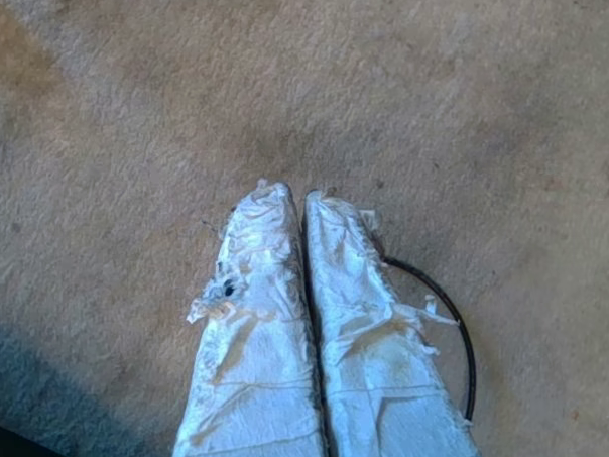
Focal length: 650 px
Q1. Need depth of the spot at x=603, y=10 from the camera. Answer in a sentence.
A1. The camera is separated from the spot at x=603, y=10 by 53.6 centimeters.

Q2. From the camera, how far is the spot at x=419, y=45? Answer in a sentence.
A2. The spot at x=419, y=45 has a depth from the camera of 52.8 centimeters.

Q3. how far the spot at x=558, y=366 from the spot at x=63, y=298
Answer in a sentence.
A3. The real-world distance between the spot at x=558, y=366 and the spot at x=63, y=298 is approximately 42.6 centimeters.

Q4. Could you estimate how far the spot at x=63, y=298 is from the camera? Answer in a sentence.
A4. The z-distance from the camera to the spot at x=63, y=298 is 52.9 centimeters.

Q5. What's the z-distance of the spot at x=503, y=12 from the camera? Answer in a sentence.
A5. The camera's distance to the spot at x=503, y=12 comes out to 53.0 centimeters.

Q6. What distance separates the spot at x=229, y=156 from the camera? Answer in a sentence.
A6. The camera is separated from the spot at x=229, y=156 by 52.6 centimeters.

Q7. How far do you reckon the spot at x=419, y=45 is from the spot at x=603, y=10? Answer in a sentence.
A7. distance from the spot at x=419, y=45 to the spot at x=603, y=10 is roughly 14.6 centimeters

